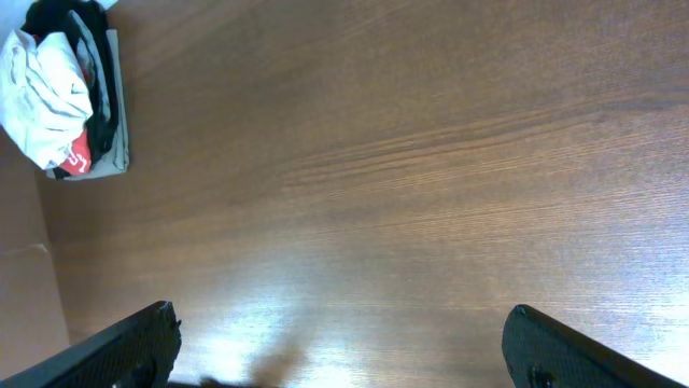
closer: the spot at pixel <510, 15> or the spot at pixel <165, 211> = The spot at pixel <510, 15>
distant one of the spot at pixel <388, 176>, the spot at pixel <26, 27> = The spot at pixel <26, 27>
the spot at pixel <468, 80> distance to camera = 379mm
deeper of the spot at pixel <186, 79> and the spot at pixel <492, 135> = The spot at pixel <186, 79>
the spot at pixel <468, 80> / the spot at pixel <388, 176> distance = 141mm
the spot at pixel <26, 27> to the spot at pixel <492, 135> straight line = 823mm
